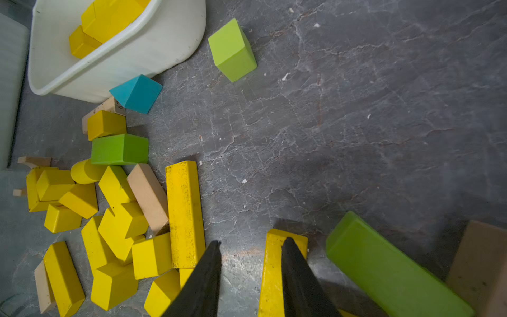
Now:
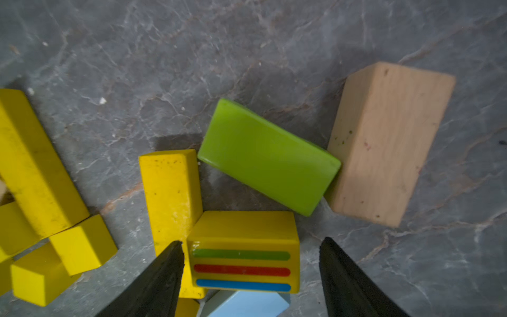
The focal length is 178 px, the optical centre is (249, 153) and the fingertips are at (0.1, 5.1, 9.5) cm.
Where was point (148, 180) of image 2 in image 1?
[270, 254]
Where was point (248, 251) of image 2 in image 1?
out of view
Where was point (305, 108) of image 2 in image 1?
[420, 234]
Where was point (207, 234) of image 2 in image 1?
out of view
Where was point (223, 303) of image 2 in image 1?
out of view
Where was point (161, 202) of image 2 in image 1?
[275, 276]
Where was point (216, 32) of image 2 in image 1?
[343, 157]
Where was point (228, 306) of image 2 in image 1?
out of view
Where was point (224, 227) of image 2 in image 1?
out of view
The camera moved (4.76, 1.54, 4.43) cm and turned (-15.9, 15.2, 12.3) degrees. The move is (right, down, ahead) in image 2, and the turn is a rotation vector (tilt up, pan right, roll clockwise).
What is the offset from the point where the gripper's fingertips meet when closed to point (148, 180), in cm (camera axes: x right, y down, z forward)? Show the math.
Same point in image 1: (270, 254)
Lens distortion: small
Corrected for the turn = (270, 254) rotated by (15.9, -15.2, -12.3) degrees = (237, 195)
Disparity in x = 237 - 148 = 89 px
Pixels from centre = 237 - 249 = -12 px
Depth = (focal length · move right - pixels from centre · move ahead) / disparity = (178 · 4.76 - (-12) · 4.43) / 89 = (847.28 - (-53.16)) / 89 = 900.44 / 89 = 10.1 cm
Right of the camera = (x - centre x) · depth / focal length = (148 - 249) · 10.1 / 178 = -5.7 cm
Down from the camera = (y - centre y) · depth / focal length = (180 - 153) · 10.1 / 178 = 1.5 cm
From the fingertips = (right, down, depth) - fingertips = (-5.7, 1.5, 10.1) - (0.1, 5.1, 9.5) = (-5.8, -3.6, 0.6) cm
If I closed now, would that point be between the fingertips? no
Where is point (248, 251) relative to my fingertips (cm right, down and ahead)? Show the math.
Same point in image 1: out of view, so can't triangulate
Depth by eye ≈ 8.5 cm
Right of the camera ≈ 0.0 cm
Down from the camera ≈ 4.4 cm
From the fingertips = (right, down, depth) - fingertips = (0.0, 4.4, 8.5) - (0.1, 5.1, 9.5) = (-0.1, -0.7, -1.0) cm
If I closed now, would that point be between the fingertips? maybe
